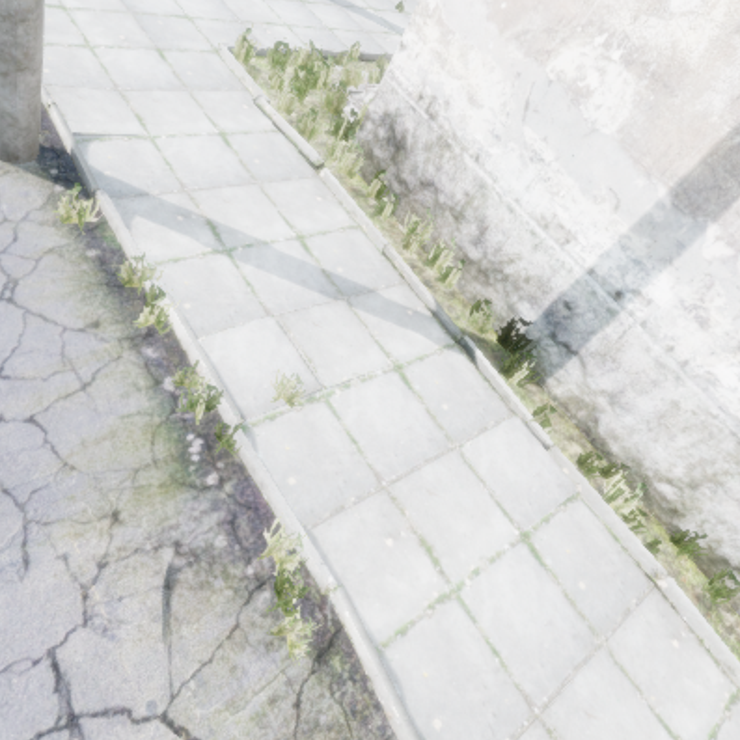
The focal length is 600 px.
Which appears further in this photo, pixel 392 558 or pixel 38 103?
pixel 38 103

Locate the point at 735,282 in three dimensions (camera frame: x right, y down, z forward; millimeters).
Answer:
(3152, -799, 5503)

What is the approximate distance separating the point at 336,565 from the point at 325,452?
3.24ft

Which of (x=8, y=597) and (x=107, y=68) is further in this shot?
(x=107, y=68)

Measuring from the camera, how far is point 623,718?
5.20 metres

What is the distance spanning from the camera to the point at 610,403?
6.69 m

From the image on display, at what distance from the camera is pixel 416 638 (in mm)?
4805

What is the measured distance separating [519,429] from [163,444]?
12.1 feet

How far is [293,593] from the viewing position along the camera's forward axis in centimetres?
451

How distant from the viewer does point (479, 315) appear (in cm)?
717

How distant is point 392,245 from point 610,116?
288 centimetres

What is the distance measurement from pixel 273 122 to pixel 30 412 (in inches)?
216

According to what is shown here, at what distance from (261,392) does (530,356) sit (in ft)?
10.0

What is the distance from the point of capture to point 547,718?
4.88 meters

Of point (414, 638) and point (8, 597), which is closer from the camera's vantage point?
point (8, 597)

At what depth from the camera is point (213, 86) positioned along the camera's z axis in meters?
8.13

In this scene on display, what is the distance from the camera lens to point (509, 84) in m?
6.35

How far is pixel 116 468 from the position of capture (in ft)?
14.7

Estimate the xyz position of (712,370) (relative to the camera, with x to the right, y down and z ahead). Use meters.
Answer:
(3.12, -0.04, 5.87)

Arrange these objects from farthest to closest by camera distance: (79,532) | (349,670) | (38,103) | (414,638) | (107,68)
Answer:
(107,68), (38,103), (414,638), (349,670), (79,532)

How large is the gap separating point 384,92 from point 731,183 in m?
4.19

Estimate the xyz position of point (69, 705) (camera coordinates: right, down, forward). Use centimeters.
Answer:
(-180, 198, 358)

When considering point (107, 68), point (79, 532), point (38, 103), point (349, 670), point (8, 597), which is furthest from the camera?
point (107, 68)
